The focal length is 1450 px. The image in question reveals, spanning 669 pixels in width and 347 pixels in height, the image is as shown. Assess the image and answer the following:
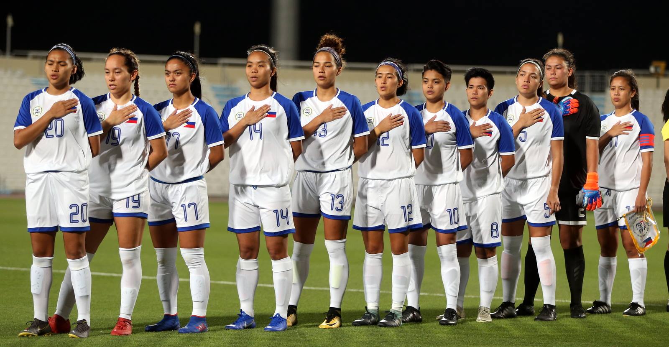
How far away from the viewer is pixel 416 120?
437 inches

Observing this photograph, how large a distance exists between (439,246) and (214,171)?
37677 mm

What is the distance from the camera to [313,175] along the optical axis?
11078mm

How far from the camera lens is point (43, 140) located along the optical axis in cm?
957

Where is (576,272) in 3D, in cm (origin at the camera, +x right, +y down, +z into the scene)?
(204, 84, 1224)

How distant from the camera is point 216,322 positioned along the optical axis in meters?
11.5

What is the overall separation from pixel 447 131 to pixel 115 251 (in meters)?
11.1

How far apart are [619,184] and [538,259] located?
1450 millimetres

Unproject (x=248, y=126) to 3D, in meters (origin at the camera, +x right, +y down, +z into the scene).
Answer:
(-0.62, -0.34, 10.57)

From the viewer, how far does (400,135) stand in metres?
11.1

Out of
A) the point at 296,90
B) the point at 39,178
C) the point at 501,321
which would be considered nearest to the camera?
the point at 39,178

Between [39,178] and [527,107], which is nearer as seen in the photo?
[39,178]

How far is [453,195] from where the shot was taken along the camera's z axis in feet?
37.4

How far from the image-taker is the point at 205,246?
23969 mm

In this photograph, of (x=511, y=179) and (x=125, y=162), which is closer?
(x=125, y=162)

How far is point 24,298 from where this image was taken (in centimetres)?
1345

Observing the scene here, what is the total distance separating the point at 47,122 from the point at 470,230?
4.08 meters

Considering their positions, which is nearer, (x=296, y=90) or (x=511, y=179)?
(x=511, y=179)

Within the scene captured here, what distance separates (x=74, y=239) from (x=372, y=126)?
8.98 feet

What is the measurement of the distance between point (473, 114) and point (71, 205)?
3.88 metres

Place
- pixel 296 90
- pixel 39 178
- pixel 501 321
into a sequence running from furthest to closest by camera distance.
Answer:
1. pixel 296 90
2. pixel 501 321
3. pixel 39 178

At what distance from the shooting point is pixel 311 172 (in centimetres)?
1110

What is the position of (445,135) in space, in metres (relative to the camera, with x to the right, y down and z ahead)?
(0.88, -0.30, 11.51)
